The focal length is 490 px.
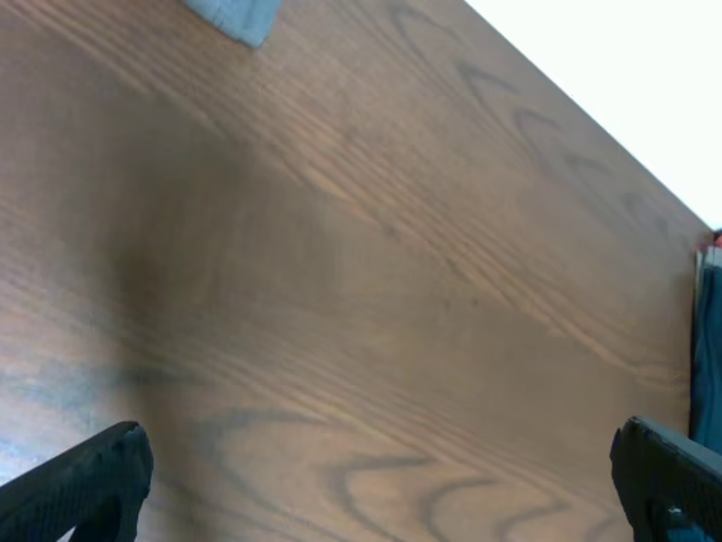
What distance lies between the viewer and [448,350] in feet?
1.572

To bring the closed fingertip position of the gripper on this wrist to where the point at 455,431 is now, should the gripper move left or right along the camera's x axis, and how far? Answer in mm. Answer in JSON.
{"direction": "right", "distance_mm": 87}

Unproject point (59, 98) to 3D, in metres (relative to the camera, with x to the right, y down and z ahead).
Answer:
(-0.210, -0.120, 0.347)

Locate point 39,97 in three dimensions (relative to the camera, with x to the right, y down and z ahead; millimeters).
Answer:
(-219, -119, 341)

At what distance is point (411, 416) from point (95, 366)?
25.8 centimetres

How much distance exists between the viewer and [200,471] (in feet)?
1.130

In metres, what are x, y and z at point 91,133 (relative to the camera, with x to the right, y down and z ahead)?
(-0.191, -0.098, 0.353)

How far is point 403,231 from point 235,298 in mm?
180

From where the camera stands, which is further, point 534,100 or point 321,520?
point 534,100

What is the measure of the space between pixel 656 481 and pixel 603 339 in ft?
1.964

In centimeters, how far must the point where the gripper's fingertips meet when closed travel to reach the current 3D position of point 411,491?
37.1

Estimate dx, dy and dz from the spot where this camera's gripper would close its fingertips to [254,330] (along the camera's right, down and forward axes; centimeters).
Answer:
(-8.5, 1.2, 28.9)

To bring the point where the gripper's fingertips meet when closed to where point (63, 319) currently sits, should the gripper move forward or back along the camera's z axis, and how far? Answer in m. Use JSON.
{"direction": "forward", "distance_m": 0.227}

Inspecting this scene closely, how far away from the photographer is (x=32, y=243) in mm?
321

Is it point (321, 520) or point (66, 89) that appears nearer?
point (66, 89)

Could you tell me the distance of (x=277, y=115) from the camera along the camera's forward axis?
1.422ft

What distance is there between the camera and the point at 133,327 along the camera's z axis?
0.341 metres

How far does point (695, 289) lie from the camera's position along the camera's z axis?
763 millimetres

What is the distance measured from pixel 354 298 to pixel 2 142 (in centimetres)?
27.5

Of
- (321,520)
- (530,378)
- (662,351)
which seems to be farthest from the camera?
(662,351)

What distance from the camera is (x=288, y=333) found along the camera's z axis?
1.305 feet

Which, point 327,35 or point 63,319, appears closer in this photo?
point 63,319

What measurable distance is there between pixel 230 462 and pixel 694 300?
75.1cm

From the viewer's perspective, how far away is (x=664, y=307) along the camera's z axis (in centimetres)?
70.7

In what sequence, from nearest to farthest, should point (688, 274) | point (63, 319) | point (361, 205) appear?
point (63, 319) → point (361, 205) → point (688, 274)

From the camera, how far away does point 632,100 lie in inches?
25.62

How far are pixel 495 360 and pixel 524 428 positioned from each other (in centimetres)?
8.0
